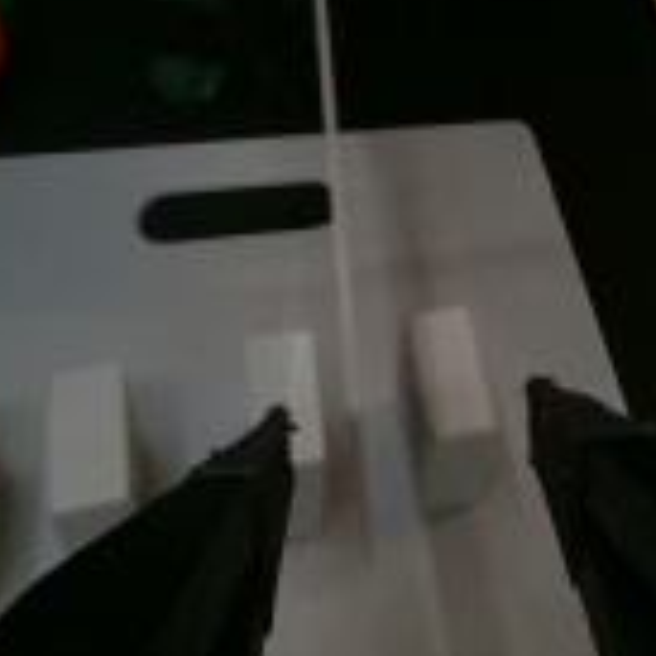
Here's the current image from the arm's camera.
Operator: Point x=533, y=524 — depth? I need it in cm.
Robot: roughly 23.7 centimetres
Operator: Who's farther from the camera here, point x=2, y=390 or point x=486, y=428?
Robot: point x=2, y=390
Operator: Guess how far point x=203, y=337 is from the lens. I need it in cm.
Robot: roughly 27.1 centimetres
Operator: Point x=174, y=323 is how far from the camera? I need it in cm.
Robot: roughly 27.3 centimetres
Operator: Would you say point x=184, y=371 lies more than 60 centimetres from where the camera is?
Robot: no
Operator: Straight-line distance, point x=533, y=524 to point x=203, y=337? I need it in cm.
Robot: roughly 12.3 centimetres
Operator: For the log: distance between point x=486, y=428 and point x=184, y=371? I need it in cm.
Robot: roughly 10.7 centimetres
